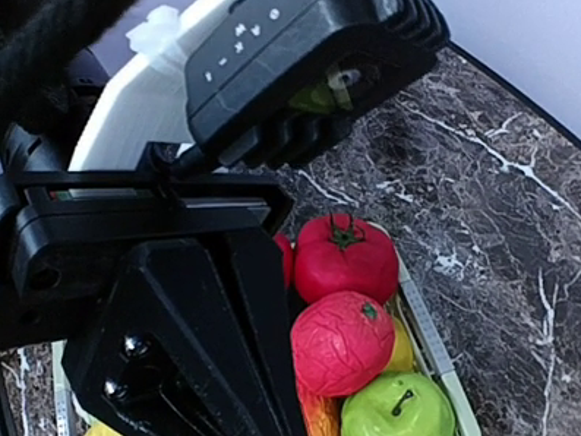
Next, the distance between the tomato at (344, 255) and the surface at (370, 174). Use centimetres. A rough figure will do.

22 centimetres

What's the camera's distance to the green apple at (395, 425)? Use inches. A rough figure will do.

11 inches

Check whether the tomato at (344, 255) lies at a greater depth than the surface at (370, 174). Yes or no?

no

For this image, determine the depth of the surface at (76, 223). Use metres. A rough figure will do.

0.11 metres

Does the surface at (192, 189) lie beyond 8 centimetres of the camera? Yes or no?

yes

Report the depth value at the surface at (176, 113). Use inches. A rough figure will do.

5 inches

